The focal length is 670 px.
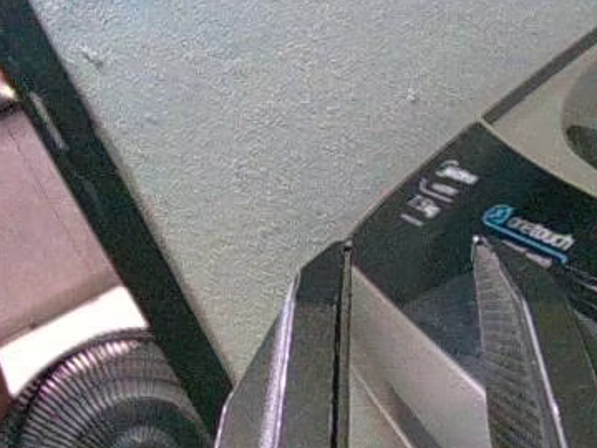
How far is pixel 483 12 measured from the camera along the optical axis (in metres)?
0.57

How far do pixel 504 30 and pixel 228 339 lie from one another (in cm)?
35.9

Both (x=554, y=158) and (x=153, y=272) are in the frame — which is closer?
(x=554, y=158)

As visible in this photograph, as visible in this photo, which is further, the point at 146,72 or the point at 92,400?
the point at 92,400

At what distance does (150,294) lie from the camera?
528 mm

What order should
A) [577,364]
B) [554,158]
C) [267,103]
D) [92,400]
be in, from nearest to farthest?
[577,364] → [554,158] → [267,103] → [92,400]

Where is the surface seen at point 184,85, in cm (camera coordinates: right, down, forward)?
(-8.3, -10.1, 48.9)

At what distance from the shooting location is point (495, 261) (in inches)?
3.90

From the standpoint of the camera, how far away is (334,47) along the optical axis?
526mm

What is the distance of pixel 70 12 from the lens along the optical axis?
17.63 inches

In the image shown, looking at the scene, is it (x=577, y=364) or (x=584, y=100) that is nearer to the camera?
(x=577, y=364)

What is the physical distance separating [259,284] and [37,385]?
424 millimetres

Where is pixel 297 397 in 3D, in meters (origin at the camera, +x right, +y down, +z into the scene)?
(0.000, 0.019, 0.075)

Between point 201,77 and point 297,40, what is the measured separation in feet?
0.27

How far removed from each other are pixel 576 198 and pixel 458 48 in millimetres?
275

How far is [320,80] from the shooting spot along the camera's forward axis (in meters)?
0.53

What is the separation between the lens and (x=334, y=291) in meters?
0.09

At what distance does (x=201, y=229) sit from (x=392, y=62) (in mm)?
206

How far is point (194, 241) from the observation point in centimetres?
52.1

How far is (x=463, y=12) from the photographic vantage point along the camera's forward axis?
56.4 cm

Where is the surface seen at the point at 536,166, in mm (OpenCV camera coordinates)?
(136, -33, 380)

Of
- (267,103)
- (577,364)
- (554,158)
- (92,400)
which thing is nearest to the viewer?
(577,364)

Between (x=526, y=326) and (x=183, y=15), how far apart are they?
17.27 inches
